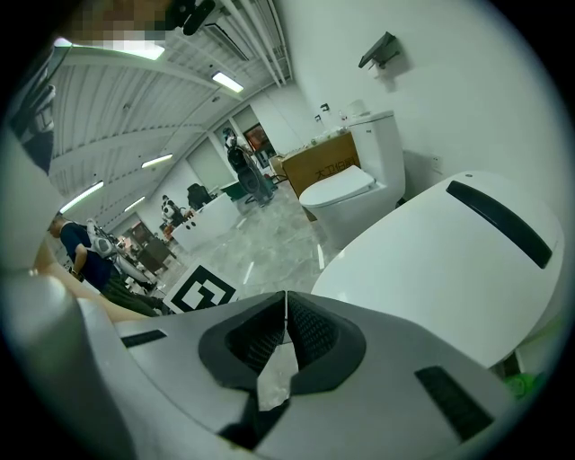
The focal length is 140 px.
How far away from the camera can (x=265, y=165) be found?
4.409 m

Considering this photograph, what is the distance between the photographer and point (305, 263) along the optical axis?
0.961 metres

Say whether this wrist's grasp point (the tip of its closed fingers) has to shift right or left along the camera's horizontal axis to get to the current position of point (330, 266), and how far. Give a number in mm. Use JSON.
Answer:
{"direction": "right", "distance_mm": 108}

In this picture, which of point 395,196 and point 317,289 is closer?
point 317,289

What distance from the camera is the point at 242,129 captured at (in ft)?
12.344

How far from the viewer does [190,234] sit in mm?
2426

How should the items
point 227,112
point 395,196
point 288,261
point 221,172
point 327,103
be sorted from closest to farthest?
point 395,196, point 288,261, point 327,103, point 227,112, point 221,172

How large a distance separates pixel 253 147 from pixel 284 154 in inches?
55.26

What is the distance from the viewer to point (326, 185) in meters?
0.812

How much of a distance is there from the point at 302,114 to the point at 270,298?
4.534m

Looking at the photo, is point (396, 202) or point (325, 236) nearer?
point (396, 202)

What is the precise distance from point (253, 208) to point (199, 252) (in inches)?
54.11

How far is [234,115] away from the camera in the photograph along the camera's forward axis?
3.455 meters

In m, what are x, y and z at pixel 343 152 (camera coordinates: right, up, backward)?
(0.439, 0.590, -0.939)

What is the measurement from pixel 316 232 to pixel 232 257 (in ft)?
3.398

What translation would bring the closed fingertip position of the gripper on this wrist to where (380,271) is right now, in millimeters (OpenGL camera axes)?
(187, -33, -119)

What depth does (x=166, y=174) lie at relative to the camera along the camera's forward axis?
165.90 inches

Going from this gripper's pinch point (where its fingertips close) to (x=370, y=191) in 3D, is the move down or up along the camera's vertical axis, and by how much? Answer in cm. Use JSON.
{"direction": "up", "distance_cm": 22.5}

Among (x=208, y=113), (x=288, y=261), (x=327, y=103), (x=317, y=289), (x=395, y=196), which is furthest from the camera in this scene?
(x=208, y=113)

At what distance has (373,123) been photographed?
0.414 meters

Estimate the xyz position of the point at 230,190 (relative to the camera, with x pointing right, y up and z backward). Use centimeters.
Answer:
(-188.8, 123.8, -419.5)

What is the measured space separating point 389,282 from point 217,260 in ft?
6.066

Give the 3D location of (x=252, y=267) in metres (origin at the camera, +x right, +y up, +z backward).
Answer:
(-0.331, -0.371, -1.209)

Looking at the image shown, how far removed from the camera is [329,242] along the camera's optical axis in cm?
101.1

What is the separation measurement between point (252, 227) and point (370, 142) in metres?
1.760

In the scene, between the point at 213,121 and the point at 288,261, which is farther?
the point at 213,121

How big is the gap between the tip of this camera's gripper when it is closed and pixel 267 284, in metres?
0.940
